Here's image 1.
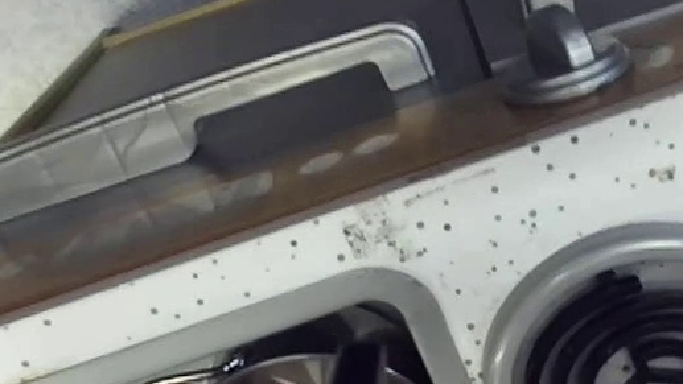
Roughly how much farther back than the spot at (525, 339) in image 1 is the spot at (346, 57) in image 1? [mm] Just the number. 116
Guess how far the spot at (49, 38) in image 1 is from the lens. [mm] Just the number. 937
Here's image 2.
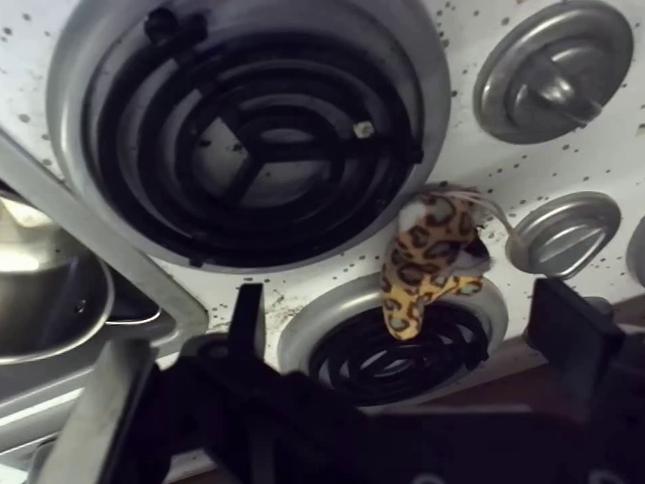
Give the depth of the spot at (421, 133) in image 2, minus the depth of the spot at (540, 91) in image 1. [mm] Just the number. -216
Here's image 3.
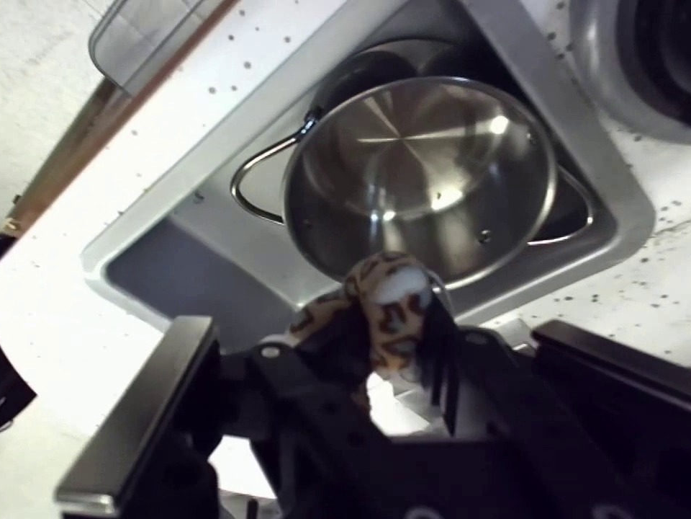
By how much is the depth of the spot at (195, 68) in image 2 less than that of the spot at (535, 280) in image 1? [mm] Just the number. 233
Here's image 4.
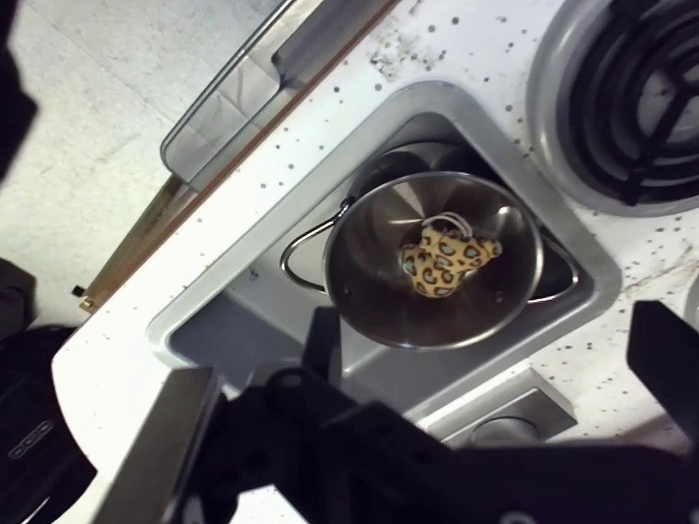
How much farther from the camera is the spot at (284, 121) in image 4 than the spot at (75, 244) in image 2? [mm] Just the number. 43
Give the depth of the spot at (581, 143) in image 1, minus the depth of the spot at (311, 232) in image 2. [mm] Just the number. 166
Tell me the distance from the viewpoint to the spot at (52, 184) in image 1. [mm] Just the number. 504
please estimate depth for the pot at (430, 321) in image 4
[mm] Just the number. 335
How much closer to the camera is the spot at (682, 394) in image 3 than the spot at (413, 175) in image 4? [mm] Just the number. 150
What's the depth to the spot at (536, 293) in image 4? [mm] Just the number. 320
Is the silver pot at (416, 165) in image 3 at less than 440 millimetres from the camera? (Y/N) Y
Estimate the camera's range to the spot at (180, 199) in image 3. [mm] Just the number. 241
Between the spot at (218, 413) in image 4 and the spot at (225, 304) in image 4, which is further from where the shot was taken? spot at (225, 304) in image 4
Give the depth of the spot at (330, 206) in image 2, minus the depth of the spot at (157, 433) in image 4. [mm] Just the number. 83
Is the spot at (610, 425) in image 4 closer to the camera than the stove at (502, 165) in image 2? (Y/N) N
